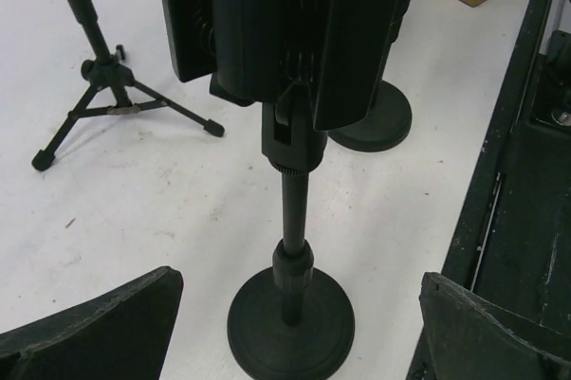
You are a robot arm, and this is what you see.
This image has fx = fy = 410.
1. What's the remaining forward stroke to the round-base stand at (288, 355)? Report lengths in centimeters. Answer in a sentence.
The approach depth from the fingertips to the round-base stand at (288, 355) is about 5.5 centimetres.
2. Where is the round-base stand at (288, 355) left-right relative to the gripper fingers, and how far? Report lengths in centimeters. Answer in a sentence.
The side-to-side move that centers the gripper on the round-base stand at (288, 355) is 1.5 centimetres left.
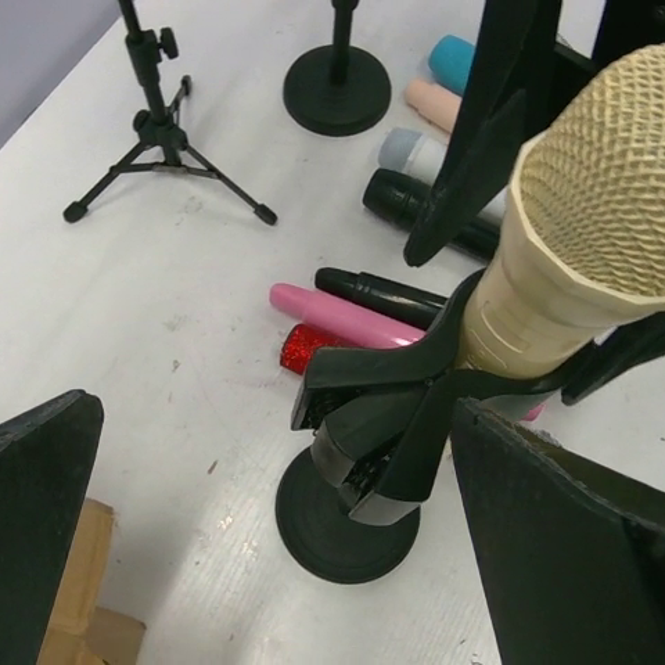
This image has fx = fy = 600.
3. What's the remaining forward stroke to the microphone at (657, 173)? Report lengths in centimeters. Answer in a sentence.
The approach depth from the fingertips to the microphone at (657, 173) is about 1.0 centimetres.
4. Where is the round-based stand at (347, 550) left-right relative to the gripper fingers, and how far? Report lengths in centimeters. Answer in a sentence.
The side-to-side move that centers the gripper on the round-based stand at (347, 550) is 4.4 centimetres right.
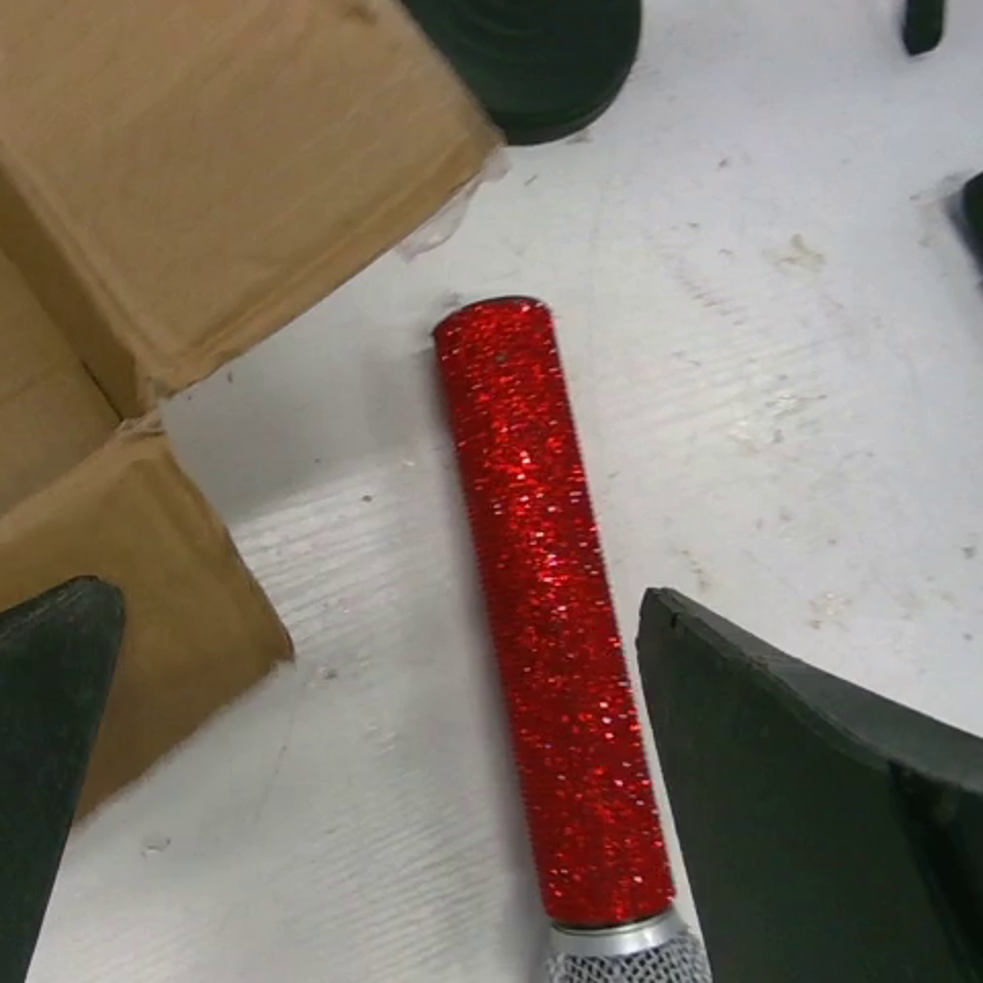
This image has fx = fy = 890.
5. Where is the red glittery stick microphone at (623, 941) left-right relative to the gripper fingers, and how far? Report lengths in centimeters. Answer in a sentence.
The side-to-side move that centers the gripper on the red glittery stick microphone is 6.5 centimetres right.
